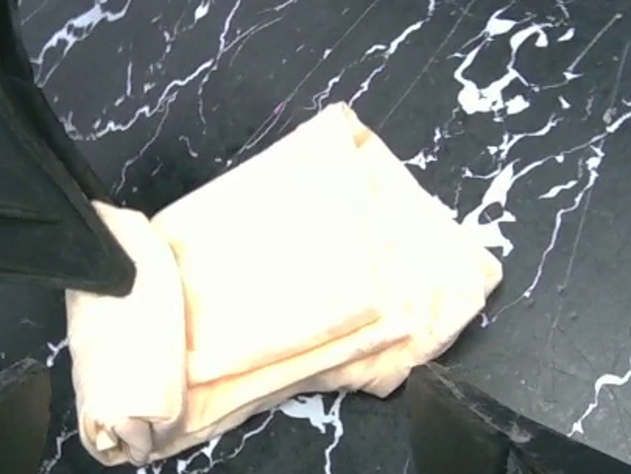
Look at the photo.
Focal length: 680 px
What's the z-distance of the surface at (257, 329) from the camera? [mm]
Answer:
227 millimeters
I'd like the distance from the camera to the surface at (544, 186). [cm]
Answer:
23.7 centimeters
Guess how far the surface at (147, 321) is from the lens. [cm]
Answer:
23.0 centimeters
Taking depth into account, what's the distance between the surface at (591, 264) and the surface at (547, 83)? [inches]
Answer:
2.7 inches
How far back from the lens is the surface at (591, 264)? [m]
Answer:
0.223 meters
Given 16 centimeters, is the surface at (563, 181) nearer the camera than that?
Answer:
nope
